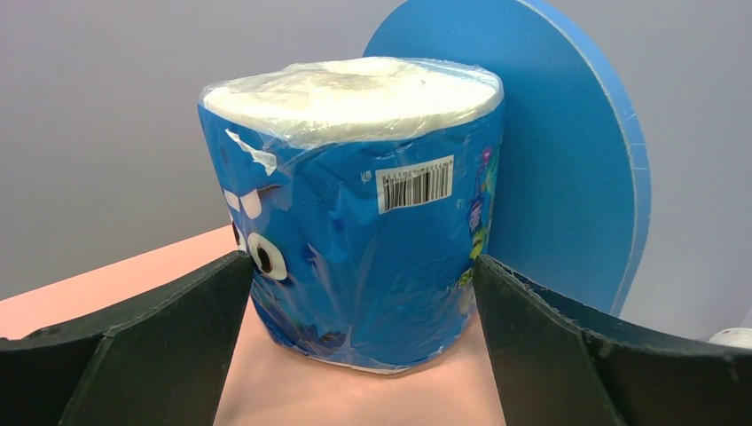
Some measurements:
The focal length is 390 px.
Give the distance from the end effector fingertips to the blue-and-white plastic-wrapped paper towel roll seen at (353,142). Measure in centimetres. 6.3 cm
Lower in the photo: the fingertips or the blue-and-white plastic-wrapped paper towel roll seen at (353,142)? the fingertips
